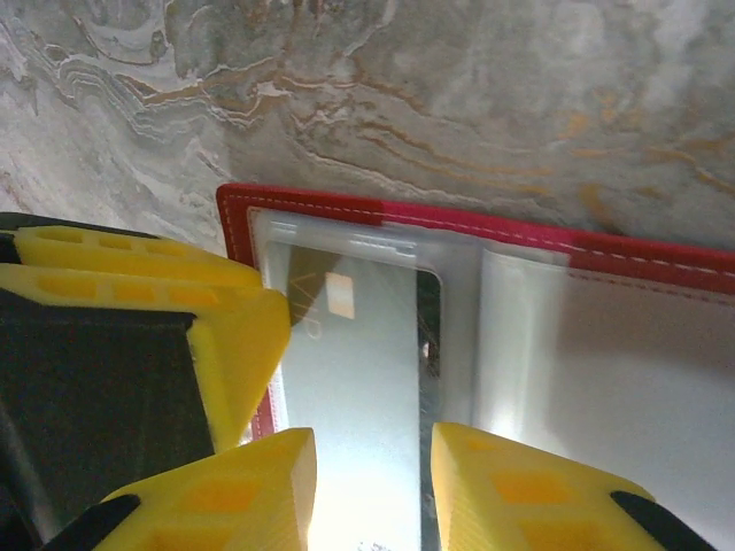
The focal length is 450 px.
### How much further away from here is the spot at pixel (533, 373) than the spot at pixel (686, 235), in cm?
Approximately 2.2 cm.

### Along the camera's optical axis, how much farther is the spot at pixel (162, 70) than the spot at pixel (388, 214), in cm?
Approximately 3.0 cm.

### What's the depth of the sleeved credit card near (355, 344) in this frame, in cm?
Approximately 12.1 cm.

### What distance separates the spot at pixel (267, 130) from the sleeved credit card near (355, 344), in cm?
Approximately 6.2 cm.

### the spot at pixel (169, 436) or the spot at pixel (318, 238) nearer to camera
The spot at pixel (169, 436).

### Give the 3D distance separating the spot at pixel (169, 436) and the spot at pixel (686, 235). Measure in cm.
Approximately 10.2 cm.

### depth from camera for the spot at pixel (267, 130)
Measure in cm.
Approximately 11.8 cm.

